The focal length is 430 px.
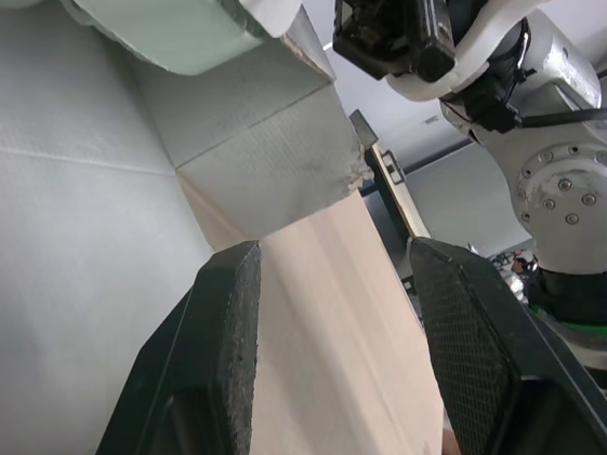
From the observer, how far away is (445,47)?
118 millimetres

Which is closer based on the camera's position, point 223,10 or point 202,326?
point 202,326

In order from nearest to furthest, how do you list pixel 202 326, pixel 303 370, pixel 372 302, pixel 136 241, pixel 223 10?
pixel 202 326, pixel 223 10, pixel 136 241, pixel 303 370, pixel 372 302

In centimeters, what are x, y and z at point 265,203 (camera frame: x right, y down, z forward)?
(-1.9, -1.2, 22.0)

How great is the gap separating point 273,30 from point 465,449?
99 millimetres

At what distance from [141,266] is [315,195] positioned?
0.095m

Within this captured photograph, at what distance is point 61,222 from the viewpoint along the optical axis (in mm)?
124

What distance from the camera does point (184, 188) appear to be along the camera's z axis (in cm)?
20.4

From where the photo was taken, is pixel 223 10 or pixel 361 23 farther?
pixel 361 23

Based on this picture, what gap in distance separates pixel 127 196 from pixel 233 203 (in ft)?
0.229

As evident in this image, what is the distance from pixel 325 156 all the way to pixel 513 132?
0.090 m

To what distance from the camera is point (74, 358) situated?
0.351 ft

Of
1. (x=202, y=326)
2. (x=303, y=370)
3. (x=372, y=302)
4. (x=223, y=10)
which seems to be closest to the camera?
(x=202, y=326)

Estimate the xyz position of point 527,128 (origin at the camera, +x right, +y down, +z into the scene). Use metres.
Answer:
(0.104, -0.046, 0.195)

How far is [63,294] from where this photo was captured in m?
0.113

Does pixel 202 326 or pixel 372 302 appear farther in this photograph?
pixel 372 302

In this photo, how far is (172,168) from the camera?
7.96 inches

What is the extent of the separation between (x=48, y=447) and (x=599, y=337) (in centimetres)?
23.2

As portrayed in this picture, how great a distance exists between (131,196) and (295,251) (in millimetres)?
178

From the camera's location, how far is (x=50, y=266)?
0.113 metres

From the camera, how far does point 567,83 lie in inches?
7.52

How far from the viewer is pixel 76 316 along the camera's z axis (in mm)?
114

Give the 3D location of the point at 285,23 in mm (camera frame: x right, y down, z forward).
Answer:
(-5, -52, 108)
